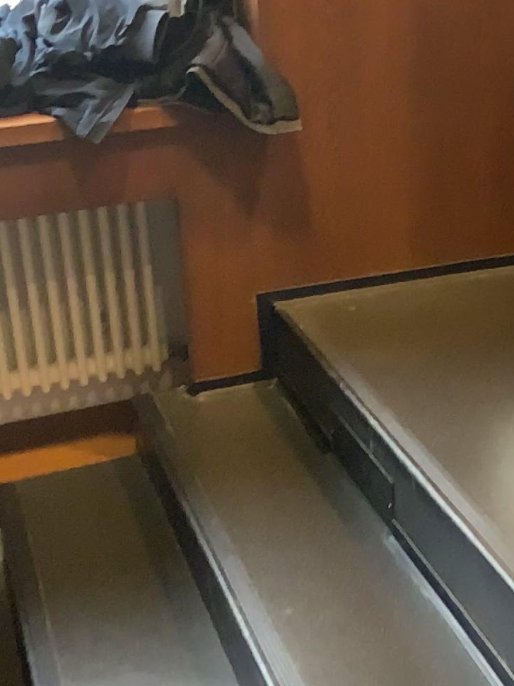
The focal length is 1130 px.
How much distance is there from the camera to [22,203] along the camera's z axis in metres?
2.23

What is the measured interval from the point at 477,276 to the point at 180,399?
746mm

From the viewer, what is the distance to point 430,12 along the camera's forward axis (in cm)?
232

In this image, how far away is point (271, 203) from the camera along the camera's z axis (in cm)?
240

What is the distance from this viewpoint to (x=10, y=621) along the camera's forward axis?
230 cm

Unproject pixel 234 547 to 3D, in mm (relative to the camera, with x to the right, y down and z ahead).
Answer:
(-40, 359, 1998)

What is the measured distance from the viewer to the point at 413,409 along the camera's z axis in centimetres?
204

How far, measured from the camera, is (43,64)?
2.20m

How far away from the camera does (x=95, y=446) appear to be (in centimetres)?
276

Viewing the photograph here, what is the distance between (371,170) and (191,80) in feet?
1.50

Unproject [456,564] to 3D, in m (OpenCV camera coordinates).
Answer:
(0.30, 0.33, 1.68)

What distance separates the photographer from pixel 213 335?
8.24 feet

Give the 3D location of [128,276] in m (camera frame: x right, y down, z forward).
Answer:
(-0.30, -0.16, 2.68)

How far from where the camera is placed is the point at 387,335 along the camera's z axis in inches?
92.3
